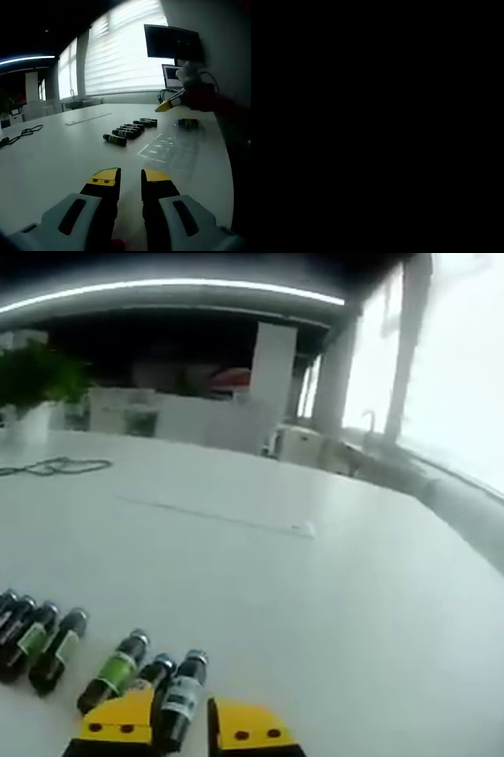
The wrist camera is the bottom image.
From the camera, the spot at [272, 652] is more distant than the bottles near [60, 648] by 6.6 centimetres.
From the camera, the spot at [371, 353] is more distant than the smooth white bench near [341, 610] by 288.7 centimetres.
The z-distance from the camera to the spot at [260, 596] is 28.4 centimetres.
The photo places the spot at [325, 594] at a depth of 30.9 centimetres.
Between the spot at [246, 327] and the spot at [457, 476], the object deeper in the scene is the spot at [246, 327].
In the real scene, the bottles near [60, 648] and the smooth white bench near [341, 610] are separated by 24.9 centimetres, point to point.
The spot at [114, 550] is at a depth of 30.3 centimetres.
